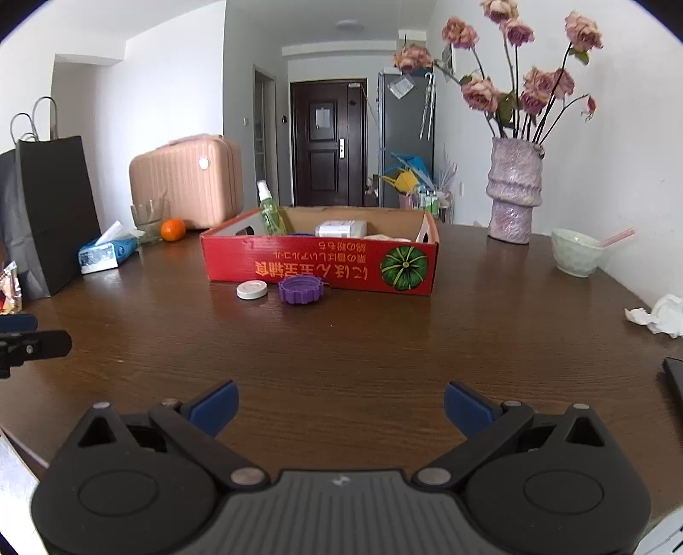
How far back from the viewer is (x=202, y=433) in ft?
0.228

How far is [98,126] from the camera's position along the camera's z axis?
2.412 m

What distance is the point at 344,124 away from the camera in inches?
168.76

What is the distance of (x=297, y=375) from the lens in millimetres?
266

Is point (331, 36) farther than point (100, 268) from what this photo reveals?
Yes

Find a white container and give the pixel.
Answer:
(341, 229)

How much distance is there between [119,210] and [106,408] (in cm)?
400.4

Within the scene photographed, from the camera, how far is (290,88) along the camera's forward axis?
13.303 feet

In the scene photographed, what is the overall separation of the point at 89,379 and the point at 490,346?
1.359ft

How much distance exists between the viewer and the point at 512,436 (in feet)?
0.226

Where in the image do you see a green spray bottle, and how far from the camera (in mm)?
(269,213), 585 mm

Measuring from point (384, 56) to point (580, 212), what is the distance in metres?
4.667

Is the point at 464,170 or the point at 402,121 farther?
the point at 402,121

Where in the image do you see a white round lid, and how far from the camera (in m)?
(252, 290), 0.399 m

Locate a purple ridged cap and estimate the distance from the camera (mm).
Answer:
[301, 289], 373 mm

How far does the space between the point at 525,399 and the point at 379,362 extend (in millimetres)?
134

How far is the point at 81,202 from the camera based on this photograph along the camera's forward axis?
1.714 feet

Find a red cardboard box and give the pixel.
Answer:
(320, 265)

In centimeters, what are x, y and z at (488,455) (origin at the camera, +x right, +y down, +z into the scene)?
(3.3, 3.4, 6.2)

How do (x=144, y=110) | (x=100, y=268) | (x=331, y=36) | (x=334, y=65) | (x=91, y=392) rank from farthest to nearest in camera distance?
(x=334, y=65) → (x=331, y=36) → (x=144, y=110) → (x=100, y=268) → (x=91, y=392)

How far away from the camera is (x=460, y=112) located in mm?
1735

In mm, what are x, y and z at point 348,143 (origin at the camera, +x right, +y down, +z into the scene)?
(74, -2541, 4421)
